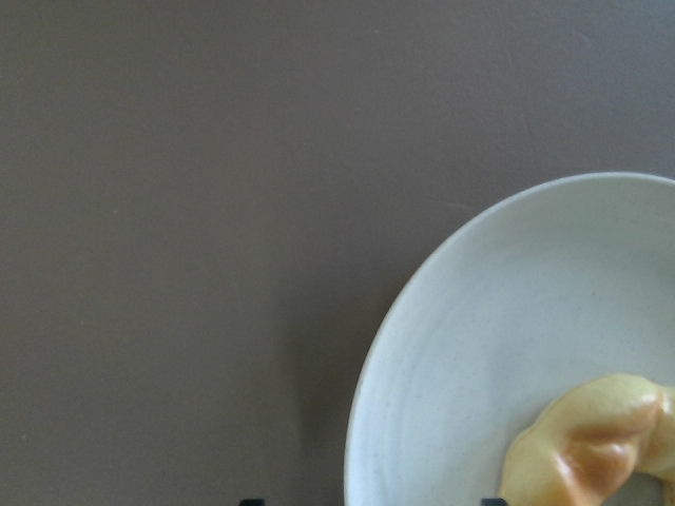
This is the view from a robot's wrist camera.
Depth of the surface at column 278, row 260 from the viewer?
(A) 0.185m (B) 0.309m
A
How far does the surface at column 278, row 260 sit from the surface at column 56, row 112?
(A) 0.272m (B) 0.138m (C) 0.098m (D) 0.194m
C
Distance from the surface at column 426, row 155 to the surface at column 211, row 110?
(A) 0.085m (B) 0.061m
A
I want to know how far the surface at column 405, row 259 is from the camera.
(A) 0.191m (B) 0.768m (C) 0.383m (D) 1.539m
A
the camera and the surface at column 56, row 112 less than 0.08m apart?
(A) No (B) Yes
A
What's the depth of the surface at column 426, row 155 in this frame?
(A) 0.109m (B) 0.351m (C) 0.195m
C
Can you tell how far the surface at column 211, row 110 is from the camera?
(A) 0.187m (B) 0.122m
A
